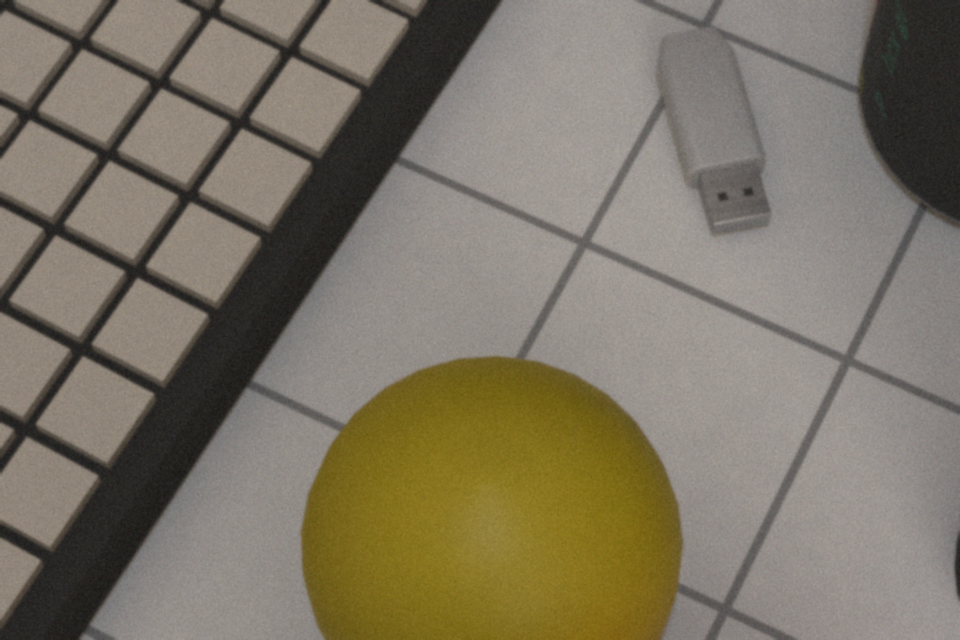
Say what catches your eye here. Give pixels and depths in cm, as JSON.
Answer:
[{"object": "ball", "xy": [491, 513], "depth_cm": 38.9}]

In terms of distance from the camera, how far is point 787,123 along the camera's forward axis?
495 millimetres

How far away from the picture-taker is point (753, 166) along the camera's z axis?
0.483 metres

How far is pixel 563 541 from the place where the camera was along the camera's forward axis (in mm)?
390

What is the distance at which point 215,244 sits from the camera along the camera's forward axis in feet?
1.528

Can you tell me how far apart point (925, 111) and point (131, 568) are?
17.4 centimetres

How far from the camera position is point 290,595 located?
17.82 inches

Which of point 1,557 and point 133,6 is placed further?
point 133,6

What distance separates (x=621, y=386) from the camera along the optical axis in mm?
470

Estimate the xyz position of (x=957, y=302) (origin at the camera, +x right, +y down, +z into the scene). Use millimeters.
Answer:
(95, -3, 477)

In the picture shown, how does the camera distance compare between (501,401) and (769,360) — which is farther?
(769,360)

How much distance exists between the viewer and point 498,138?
49.5cm

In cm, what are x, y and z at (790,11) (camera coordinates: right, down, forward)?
(6.6, -6.5, 50.7)

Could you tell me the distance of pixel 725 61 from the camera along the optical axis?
0.492m

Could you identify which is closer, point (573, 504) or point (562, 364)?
point (573, 504)

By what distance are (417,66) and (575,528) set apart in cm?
13.1

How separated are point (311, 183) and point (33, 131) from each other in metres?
0.056
